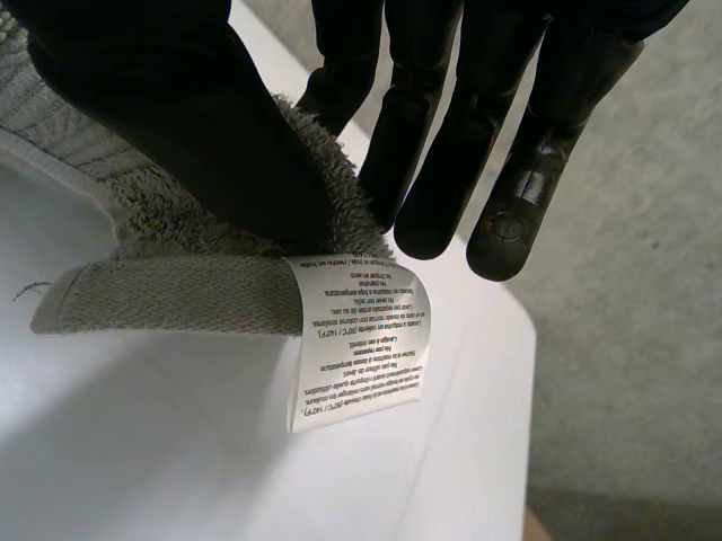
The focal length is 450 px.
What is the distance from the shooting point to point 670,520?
795 mm

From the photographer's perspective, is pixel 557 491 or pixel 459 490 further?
pixel 557 491

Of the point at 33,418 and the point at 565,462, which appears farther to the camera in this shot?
the point at 565,462

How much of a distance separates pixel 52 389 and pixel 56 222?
0.11m

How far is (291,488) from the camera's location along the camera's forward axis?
274mm

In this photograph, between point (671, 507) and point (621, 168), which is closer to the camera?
point (621, 168)

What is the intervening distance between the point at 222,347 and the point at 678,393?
73.6cm

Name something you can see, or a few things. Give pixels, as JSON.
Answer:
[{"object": "care label", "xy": [355, 338]}]

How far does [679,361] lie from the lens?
0.68 meters

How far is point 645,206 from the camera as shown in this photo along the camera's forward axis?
0.62 meters

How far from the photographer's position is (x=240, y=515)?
24.4cm

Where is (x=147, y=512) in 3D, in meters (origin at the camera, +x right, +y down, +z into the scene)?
(-0.103, 0.121, 0.216)

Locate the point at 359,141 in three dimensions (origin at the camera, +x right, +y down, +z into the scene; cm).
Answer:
(0.4, -19.3, 68.4)

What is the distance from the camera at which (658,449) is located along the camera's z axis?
75.0cm

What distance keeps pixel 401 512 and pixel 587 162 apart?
0.53m

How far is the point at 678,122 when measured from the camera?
56.4 cm

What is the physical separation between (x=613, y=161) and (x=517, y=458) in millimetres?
418

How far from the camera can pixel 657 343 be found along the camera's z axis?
0.68 m
